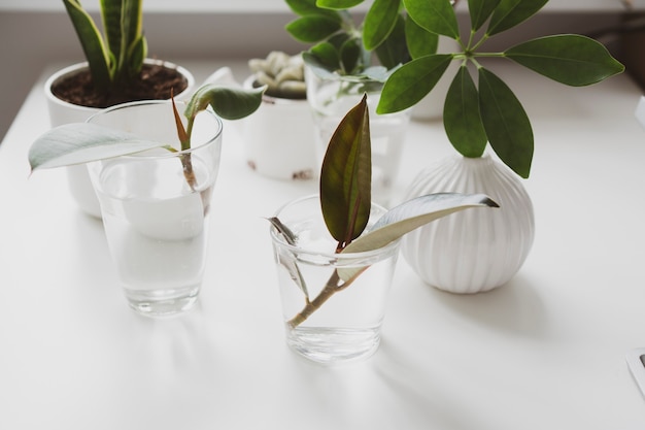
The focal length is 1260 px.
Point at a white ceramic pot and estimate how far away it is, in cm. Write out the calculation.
Location: (79, 117)
Edges: (71, 193), (147, 59)
Size in pixels = sqrt((147 - 71)^2 + (193 - 59)^2) = 154 px
True size: about 12.1 cm
Distance from the camera = focal length * true size / size in pixels = 1260 * 12.1 / 154 = 99.0 cm
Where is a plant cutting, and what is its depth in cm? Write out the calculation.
Location: (346, 249)
Edges: (311, 358), (365, 96)
Size in pixels = sqrt((365 - 311)^2 + (358 - 96)^2) = 268 px
True size: about 17.5 cm
Distance from the camera = focal length * true size / size in pixels = 1260 * 17.5 / 268 = 82.3 cm
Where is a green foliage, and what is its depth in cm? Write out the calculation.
Location: (127, 143)
Edges: (30, 160), (261, 96)
Size in pixels = sqrt((261 - 30)^2 + (160 - 96)^2) = 240 px
True size: about 15.1 cm
Distance from the camera = focal length * true size / size in pixels = 1260 * 15.1 / 240 = 79.3 cm
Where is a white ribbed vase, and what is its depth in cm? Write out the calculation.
Location: (471, 230)
Edges: (451, 291), (493, 159)
Size in pixels = sqrt((493 - 451)^2 + (291 - 159)^2) = 139 px
True size: about 9.9 cm
Distance from the camera = focal length * true size / size in pixels = 1260 * 9.9 / 139 = 89.7 cm
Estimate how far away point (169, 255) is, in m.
0.876
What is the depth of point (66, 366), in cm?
85.1
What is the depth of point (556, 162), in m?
1.142
